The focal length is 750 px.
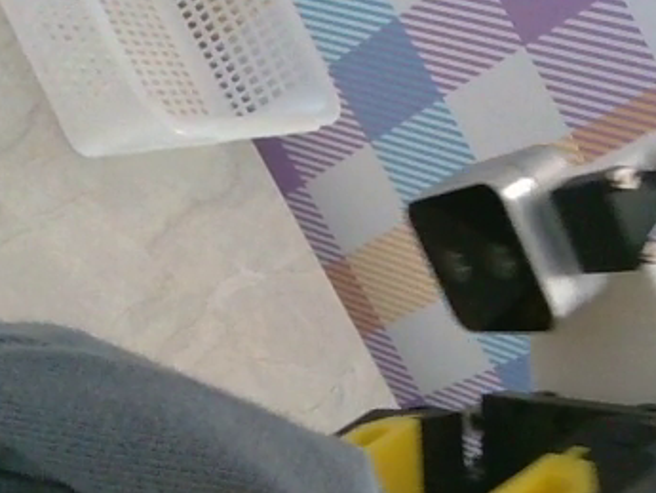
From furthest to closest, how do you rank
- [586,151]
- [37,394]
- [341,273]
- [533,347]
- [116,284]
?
1. [341,273]
2. [586,151]
3. [116,284]
4. [533,347]
5. [37,394]

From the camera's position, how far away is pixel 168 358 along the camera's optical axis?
517 millimetres

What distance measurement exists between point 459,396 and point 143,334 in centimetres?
39.7

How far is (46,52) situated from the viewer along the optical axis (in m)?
0.509

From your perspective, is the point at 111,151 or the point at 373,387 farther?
the point at 373,387

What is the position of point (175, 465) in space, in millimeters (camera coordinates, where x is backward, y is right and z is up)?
(-75, -15, -22)

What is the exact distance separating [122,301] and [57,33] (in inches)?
7.06

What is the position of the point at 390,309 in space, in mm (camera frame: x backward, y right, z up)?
(-797, 67, -68)

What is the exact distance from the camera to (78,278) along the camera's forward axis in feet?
1.595

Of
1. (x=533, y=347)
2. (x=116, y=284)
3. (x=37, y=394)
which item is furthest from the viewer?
(x=116, y=284)

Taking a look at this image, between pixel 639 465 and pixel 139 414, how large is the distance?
101 millimetres

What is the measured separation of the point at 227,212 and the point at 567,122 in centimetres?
31.5

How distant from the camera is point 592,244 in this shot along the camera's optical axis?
0.570ft

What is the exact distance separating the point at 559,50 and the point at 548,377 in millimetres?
530

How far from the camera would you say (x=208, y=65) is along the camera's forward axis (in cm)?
70.5

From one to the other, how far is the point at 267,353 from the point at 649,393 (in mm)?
447

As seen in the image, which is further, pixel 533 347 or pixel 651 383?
pixel 533 347

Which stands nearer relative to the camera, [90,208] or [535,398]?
[535,398]

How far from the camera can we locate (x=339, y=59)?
2.488 ft

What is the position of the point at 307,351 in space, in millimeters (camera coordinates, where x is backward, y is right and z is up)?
(-653, -18, -92)

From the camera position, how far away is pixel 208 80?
700mm

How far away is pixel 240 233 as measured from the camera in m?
0.649

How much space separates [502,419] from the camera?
0.631 feet
